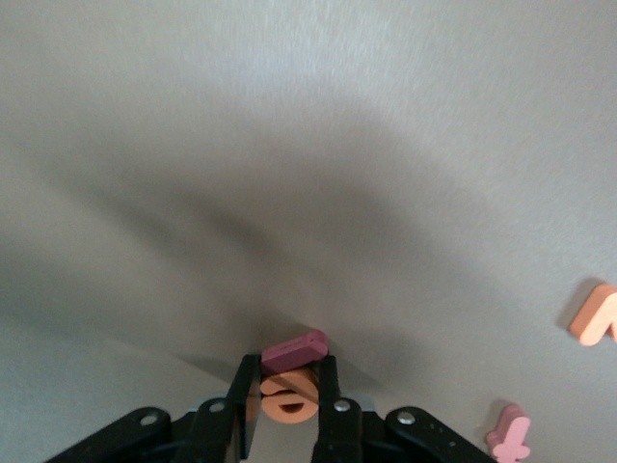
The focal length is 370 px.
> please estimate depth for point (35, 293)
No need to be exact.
144 millimeters
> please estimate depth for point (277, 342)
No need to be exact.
154 millimeters
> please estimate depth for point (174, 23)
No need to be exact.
116 millimeters
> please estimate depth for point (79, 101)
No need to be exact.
122 millimeters
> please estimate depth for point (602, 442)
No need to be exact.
176 millimeters
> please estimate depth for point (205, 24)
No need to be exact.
116 millimeters
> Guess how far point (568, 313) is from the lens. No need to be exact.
154 millimeters
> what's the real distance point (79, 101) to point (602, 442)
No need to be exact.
263 millimeters
